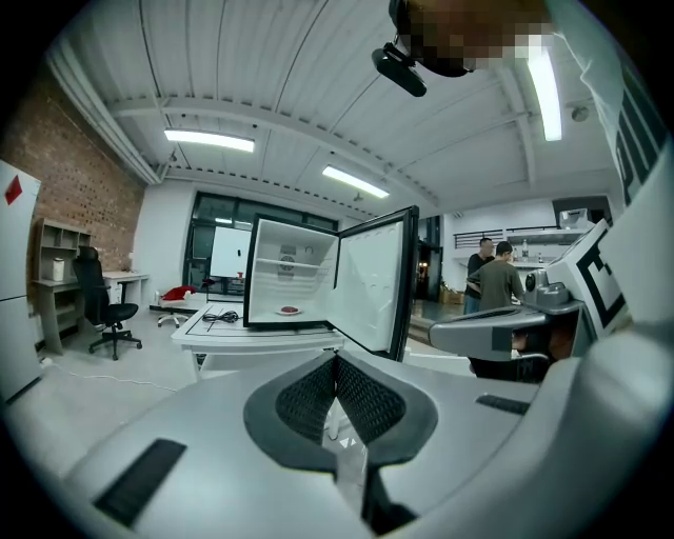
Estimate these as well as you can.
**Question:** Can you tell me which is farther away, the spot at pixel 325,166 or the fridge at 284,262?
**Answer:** The spot at pixel 325,166.

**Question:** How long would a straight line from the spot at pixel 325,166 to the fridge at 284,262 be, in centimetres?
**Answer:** 179 cm.

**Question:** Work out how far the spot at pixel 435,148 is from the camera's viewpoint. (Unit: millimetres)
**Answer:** 1632 mm.

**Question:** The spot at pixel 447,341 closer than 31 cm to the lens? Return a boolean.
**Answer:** True

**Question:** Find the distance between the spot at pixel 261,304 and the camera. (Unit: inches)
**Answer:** 28 in.

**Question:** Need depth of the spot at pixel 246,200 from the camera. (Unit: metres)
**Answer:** 3.07 m.

